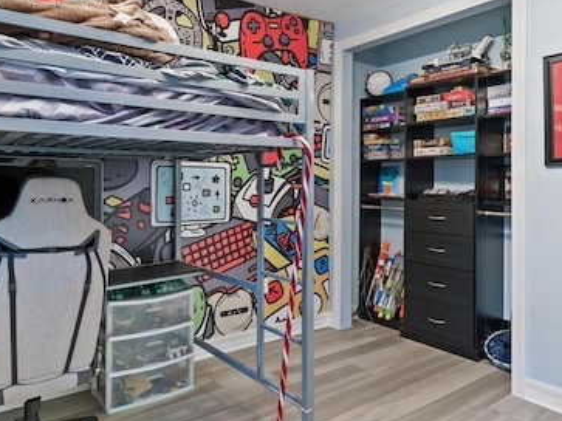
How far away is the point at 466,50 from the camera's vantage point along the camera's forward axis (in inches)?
121

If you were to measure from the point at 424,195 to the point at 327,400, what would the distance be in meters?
1.63

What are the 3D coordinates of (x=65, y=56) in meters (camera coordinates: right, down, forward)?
(-0.65, -0.47, 1.33)

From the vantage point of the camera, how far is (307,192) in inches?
76.3

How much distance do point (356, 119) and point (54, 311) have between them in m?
2.85

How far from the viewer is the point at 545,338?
2480mm

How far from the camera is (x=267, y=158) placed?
2.82 metres

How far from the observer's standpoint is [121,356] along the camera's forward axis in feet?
7.92

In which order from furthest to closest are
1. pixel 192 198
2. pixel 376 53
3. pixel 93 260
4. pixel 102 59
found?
1. pixel 376 53
2. pixel 192 198
3. pixel 93 260
4. pixel 102 59

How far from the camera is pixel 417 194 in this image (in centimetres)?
345

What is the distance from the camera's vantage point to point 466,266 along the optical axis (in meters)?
3.02

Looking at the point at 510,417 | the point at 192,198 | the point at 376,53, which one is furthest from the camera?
the point at 376,53

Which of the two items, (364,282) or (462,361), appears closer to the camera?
(462,361)

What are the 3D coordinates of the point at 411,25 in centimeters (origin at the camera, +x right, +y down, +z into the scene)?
(90, -128, 302)

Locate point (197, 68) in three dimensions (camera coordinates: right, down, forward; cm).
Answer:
(-31, -52, 161)

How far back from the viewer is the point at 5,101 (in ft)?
4.13

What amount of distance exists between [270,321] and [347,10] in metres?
2.43

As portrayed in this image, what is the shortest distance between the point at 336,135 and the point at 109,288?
2123 millimetres

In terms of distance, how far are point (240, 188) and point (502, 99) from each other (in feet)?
6.03

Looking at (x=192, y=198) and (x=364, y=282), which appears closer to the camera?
(x=192, y=198)

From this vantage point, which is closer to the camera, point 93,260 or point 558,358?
point 93,260

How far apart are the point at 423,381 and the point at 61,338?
201 cm

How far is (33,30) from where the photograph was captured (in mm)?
1384
